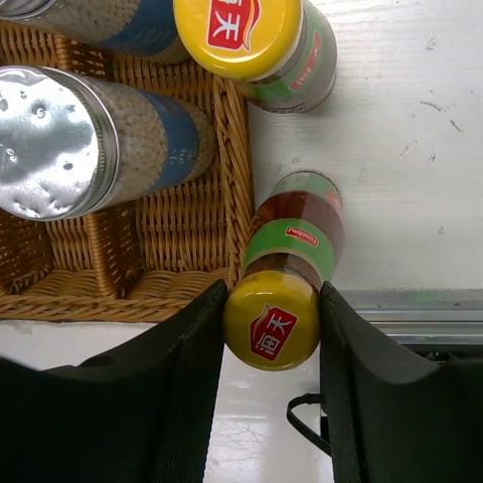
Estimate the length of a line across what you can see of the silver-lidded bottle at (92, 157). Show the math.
True span ~ 5.2 cm
Edge pixels: (92, 78), (92, 210)
Span in pixels = 210 - 78 = 132 px
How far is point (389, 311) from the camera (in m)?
0.33
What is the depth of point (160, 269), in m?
0.32
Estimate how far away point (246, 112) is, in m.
0.24
